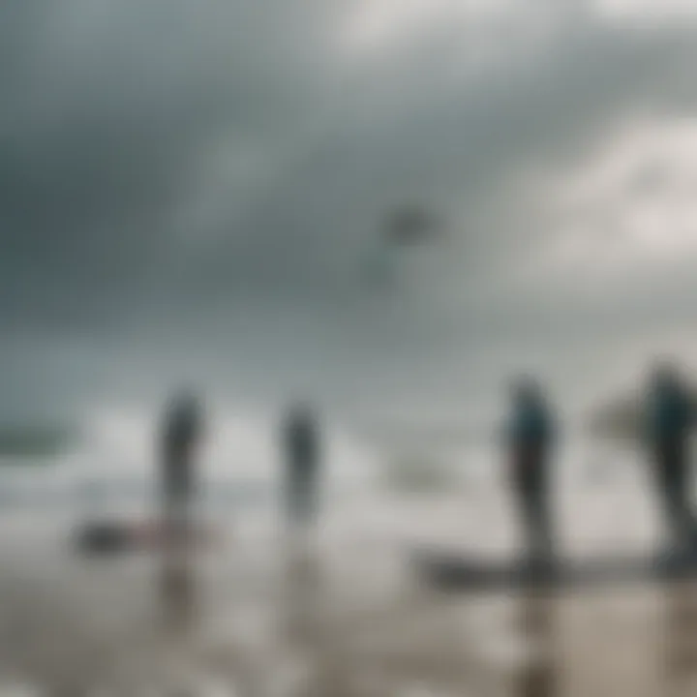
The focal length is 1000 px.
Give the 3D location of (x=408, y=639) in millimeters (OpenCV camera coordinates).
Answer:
(452, 2207, 7555)

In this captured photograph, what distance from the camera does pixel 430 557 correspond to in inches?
496

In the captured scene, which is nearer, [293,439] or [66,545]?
[66,545]

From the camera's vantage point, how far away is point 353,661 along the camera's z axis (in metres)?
6.68

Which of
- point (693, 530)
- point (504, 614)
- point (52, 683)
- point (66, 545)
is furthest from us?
point (66, 545)

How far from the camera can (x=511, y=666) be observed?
659 centimetres

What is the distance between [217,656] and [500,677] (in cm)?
198

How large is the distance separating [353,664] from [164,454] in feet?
55.0

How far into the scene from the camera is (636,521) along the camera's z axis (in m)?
19.1

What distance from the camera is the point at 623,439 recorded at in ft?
123

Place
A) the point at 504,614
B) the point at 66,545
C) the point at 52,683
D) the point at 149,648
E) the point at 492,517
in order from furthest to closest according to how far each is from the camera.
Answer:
the point at 492,517 → the point at 66,545 → the point at 504,614 → the point at 149,648 → the point at 52,683

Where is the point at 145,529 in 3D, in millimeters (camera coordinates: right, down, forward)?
(-3625, 3227, 17797)

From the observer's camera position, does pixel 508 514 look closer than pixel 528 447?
No

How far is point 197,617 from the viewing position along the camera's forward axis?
8.75m

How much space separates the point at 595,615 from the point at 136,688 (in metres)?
4.41

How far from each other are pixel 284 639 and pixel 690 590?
4662 mm

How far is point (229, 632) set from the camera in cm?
798

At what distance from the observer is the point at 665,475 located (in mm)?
13133

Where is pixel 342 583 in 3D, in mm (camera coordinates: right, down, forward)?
(-72, 2669, 11320)

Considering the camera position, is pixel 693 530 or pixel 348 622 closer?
pixel 348 622

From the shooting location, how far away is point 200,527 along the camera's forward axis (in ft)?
61.2

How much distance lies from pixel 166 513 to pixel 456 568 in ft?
48.3

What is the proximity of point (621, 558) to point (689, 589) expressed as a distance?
1.85 meters
